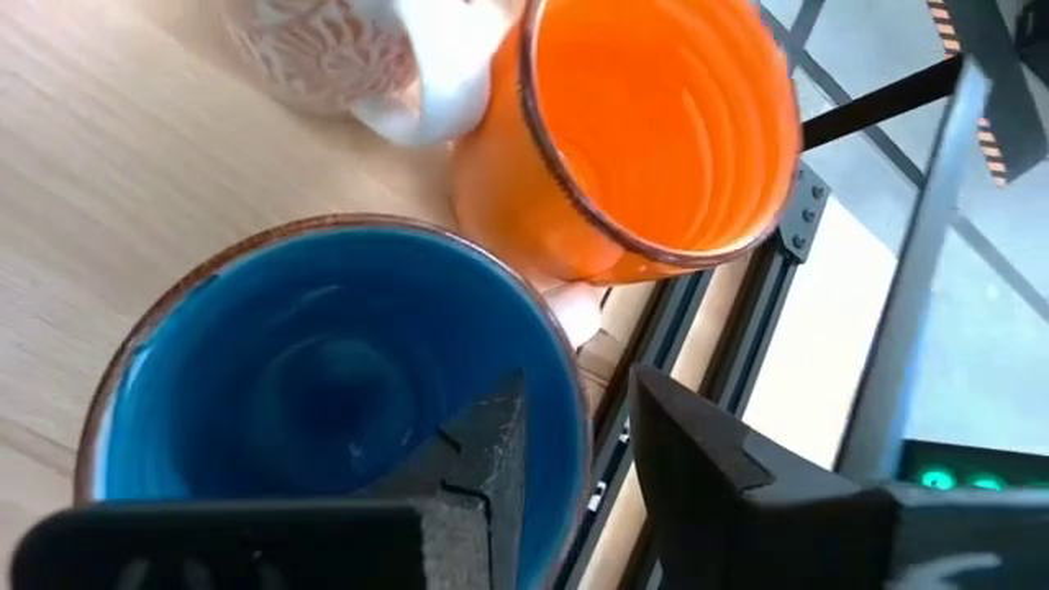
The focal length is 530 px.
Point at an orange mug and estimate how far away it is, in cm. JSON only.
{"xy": [625, 163], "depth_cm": 20.8}
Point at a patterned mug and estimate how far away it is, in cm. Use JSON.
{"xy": [336, 51], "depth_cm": 13.9}
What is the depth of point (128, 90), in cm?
17.5
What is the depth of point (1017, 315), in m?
2.240
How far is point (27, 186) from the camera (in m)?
0.161
